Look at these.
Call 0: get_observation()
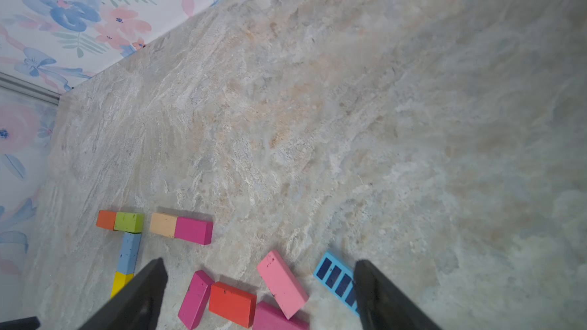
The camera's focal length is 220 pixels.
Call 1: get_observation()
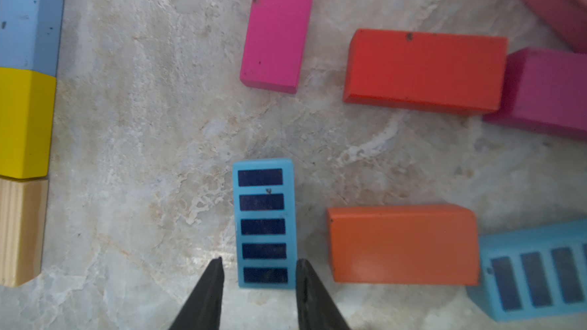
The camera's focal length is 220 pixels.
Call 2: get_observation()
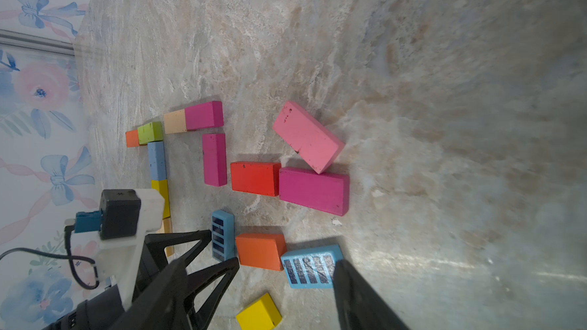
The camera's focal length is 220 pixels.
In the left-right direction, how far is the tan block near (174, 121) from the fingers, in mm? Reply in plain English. Best guess: 132 millimetres to the left.
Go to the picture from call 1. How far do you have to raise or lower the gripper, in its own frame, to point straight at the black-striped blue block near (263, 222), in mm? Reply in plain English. Moving 11 millimetres up aligns it.
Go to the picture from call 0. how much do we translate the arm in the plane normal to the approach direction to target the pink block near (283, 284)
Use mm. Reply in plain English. 21 millimetres to the right and 157 millimetres down to line up with the pink block near (283, 284).
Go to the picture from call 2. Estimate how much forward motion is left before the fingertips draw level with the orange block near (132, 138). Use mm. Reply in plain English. 323 millimetres along the approach axis.
